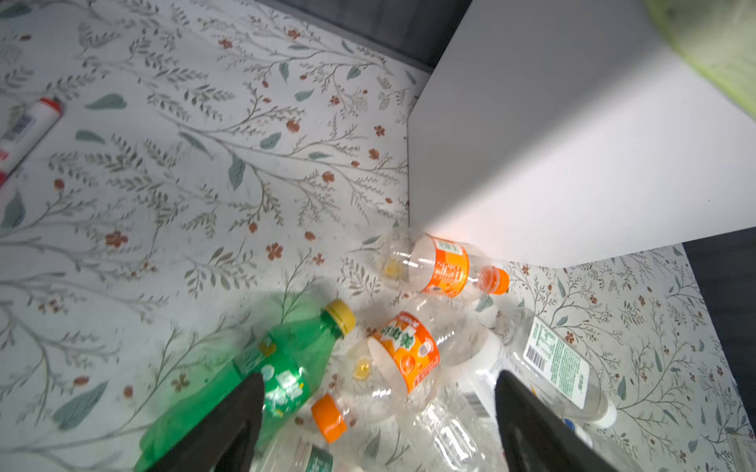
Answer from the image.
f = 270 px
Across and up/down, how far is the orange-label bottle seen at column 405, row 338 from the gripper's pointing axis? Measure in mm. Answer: Right 26 millimetres / down 92 millimetres
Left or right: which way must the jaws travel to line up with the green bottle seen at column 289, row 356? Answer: Left
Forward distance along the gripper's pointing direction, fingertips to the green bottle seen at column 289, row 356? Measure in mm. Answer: 77 millimetres
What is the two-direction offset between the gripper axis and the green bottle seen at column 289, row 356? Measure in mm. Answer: Left 64 millimetres / down 74 millimetres
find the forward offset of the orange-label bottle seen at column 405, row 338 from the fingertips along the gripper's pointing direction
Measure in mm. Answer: 110 millimetres
